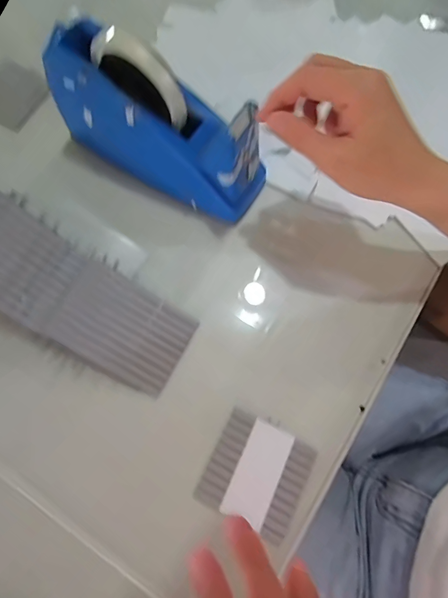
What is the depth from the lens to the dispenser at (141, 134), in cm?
33.5
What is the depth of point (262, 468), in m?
0.296
